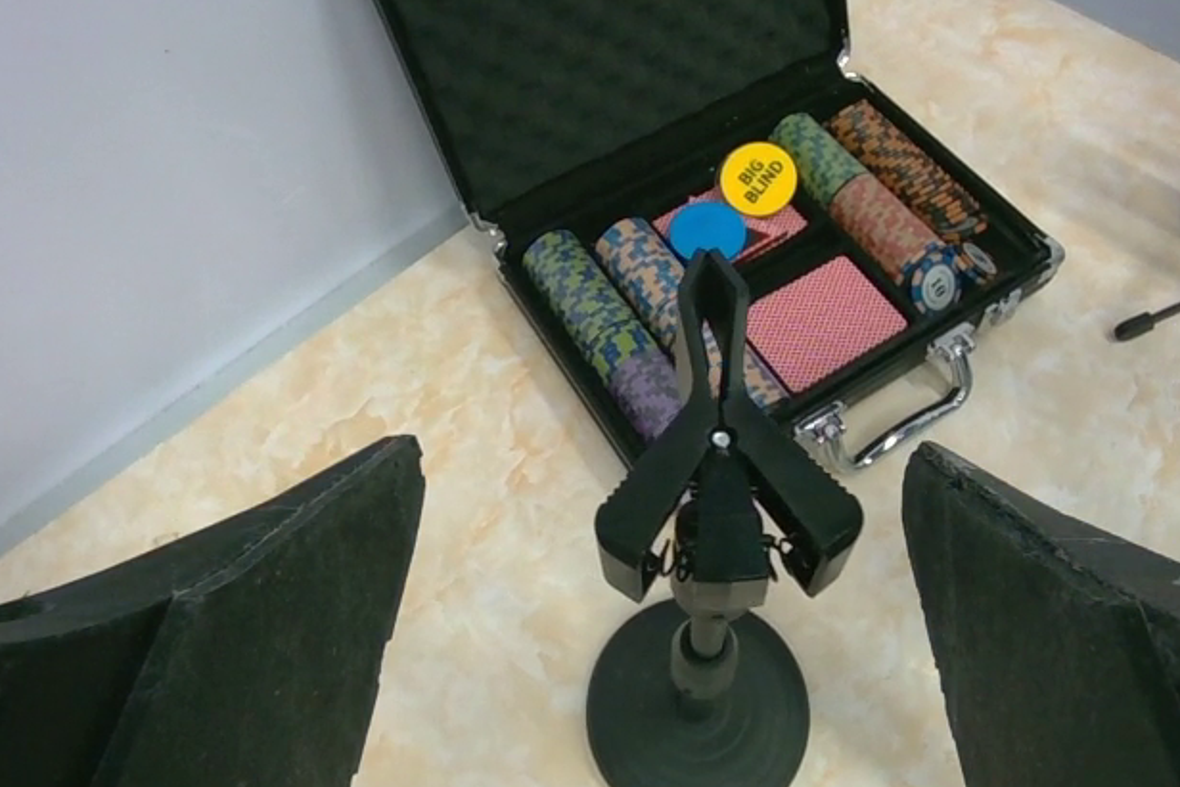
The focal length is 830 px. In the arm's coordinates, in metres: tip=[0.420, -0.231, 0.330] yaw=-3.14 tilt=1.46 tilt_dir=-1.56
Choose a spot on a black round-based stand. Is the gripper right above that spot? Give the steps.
Black round-based stand: pixel (692, 757)
Going straight down, the gripper lands at: (658, 496)
Error right in the picture ~ -0.001 m
Error up in the picture ~ -0.008 m
Picture right, in the arm's axes = (cos(yaw), sin(yaw)) = (cos(-3.14), sin(-3.14)) = (-1.000, -0.002)
Picture up, in the arm's axes = (-sin(yaw), cos(yaw)) = (0.002, -1.000)
Move = error right * picture right + error up * picture up = -0.001 * (-1.000, -0.002) + (-0.008) * (0.002, -1.000) = (0.001, 0.008) m
New position = tip + move = (0.420, -0.231) + (0.001, 0.008) = (0.421, -0.223) m
Length of the move = sqrt(0.001**2 + 0.008**2) = 0.008 m
Lined up (within 0.02 m)? 0.008 < 0.02, so yes
